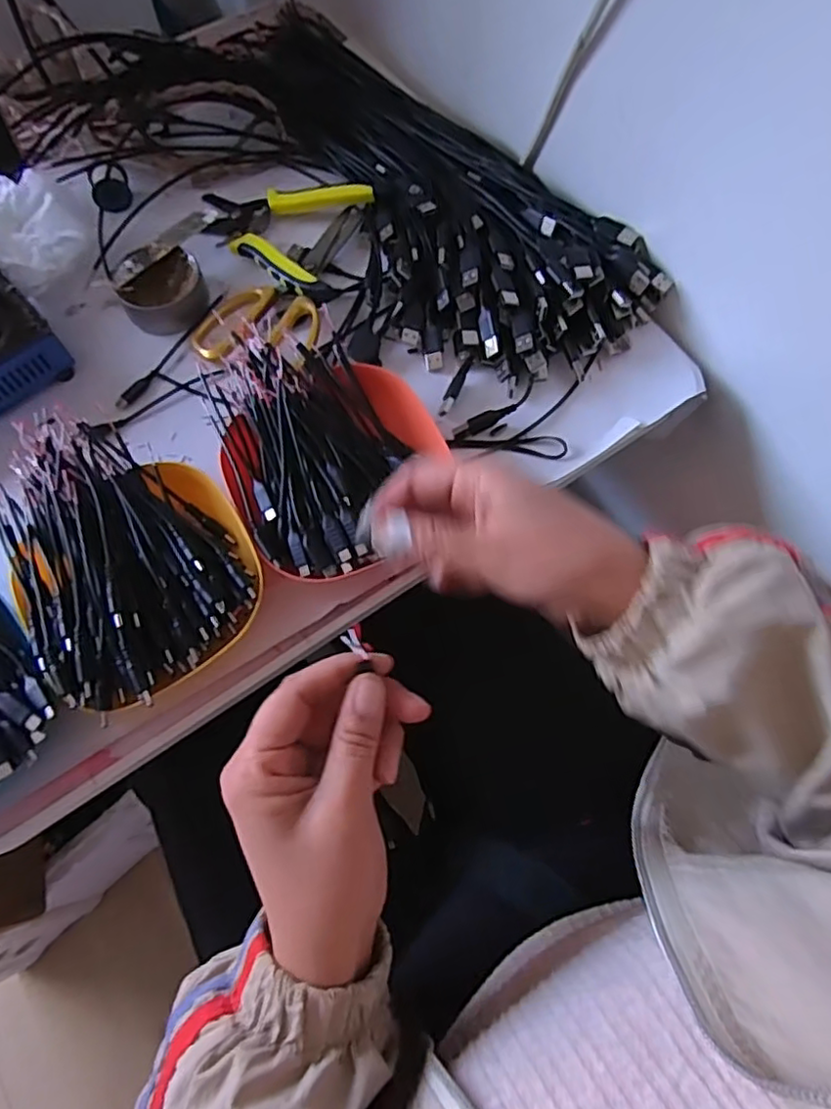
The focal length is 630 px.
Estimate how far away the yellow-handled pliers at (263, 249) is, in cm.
50.3
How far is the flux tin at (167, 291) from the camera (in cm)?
47.9
